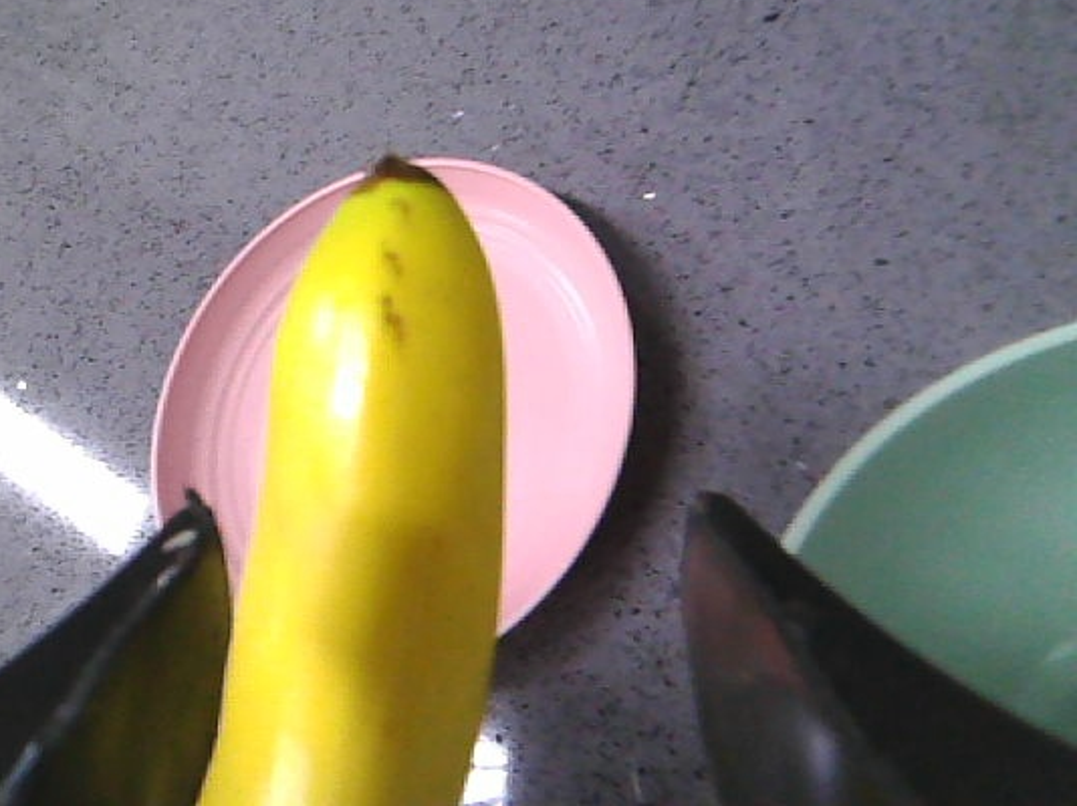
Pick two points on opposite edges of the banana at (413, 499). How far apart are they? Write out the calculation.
Real span ≈ 3.4 cm
Opposite edges: (266, 475), (501, 514)
Span in pixels = √((501 - 266)² + (514 - 475)²) = 238 px
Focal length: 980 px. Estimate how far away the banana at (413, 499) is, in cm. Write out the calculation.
Depth = focal length × real span / span in pixels = 980 × 3.4 / 238 = 14.0 cm
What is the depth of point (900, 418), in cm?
20.8
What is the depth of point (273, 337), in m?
0.412
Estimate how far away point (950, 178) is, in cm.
32.0
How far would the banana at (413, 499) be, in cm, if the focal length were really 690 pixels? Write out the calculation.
Depth = focal length × real span / span in pixels = 690 × 3.4 / 238 = 9.9 cm
